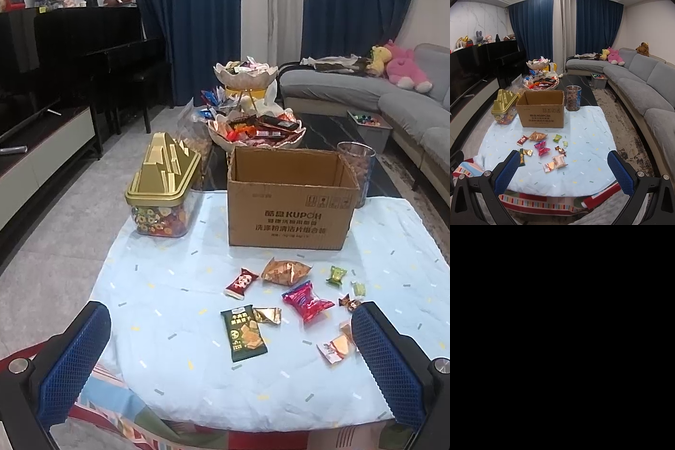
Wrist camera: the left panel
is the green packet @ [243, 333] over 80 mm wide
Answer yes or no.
No.
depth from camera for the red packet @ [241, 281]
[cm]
The red packet @ [241, 281] sits about 49.1 cm away.
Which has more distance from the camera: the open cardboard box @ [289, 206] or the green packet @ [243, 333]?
The open cardboard box.
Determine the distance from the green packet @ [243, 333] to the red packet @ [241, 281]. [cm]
About 9.9 cm.
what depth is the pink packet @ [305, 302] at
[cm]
It's 43.7 cm away.
